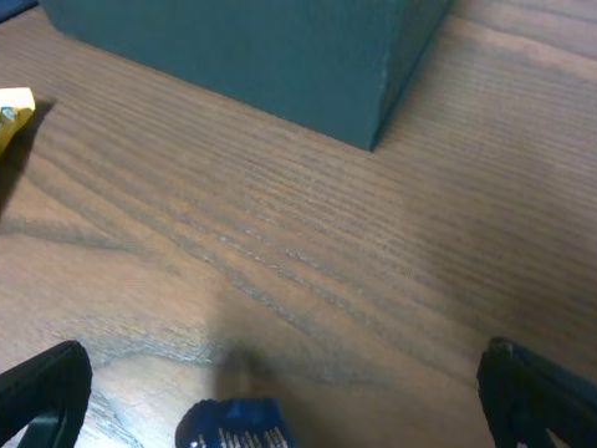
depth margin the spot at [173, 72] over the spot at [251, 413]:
8 cm
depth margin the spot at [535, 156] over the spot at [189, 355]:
4 cm
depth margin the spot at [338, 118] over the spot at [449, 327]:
3 cm
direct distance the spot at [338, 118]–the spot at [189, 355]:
11 cm
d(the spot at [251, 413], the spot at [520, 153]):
16 cm
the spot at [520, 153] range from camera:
19 cm
